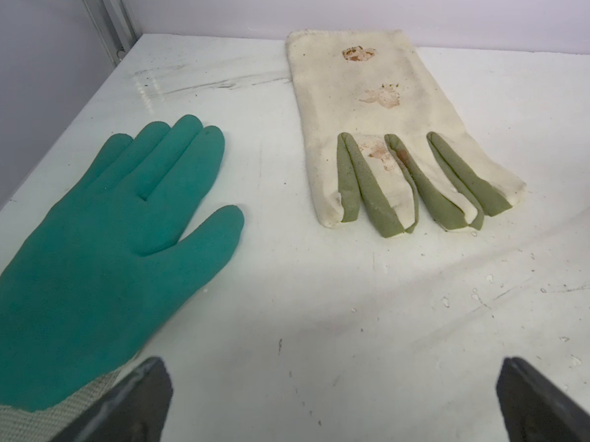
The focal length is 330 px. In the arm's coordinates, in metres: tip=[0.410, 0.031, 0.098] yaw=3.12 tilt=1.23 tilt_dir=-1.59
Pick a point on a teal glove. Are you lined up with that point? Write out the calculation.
Teal glove: pixel (99, 276)
Spot straight below the gripper: (337, 433)
Gap right in the picture ~ -0.129 m
Gap up in the picture ~ 0.062 m
Picture right, in the arm's axes = (cos(yaw), sin(yaw)) = (cos(3.12), sin(3.12)) = (-1.000, 0.022)
Picture up, in the arm's axes = (-sin(yaw), cos(yaw)) = (-0.022, -1.000)
Move = gap right * picture right + gap up * picture up = -0.129 * (-1.000, 0.022) + 0.062 * (-0.022, -1.000) = (0.128, -0.065) m
Target = tip + move = (0.410, 0.031) + (0.128, -0.065) = (0.538, -0.034) m
Distance to move = sqrt(0.128**2 + (-0.065)**2) = 0.144 m
Lined up (within 0.02 m)? 0.144 >= 0.02, so no
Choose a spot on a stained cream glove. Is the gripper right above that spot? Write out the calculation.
Stained cream glove: pixel (391, 145)
Spot straight below the gripper: (337, 433)
Gap right in the picture ~ 0.041 m
Gap up in the picture ~ 0.175 m
Picture right, in the arm's axes = (cos(yaw), sin(yaw)) = (cos(3.12), sin(3.12)) = (-1.000, 0.022)
Picture up, in the arm's axes = (-sin(yaw), cos(yaw)) = (-0.022, -1.000)
Move = gap right * picture right + gap up * picture up = 0.041 * (-1.000, 0.022) + 0.175 * (-0.022, -1.000) = (-0.045, -0.174) m
Target = tip + move = (0.410, 0.031) + (-0.045, -0.174) = (0.365, -0.143) m
Distance to move = sqrt((-0.045)**2 + (-0.174)**2) = 0.180 m
Lined up (within 0.02 m)? 0.180 >= 0.02, so no
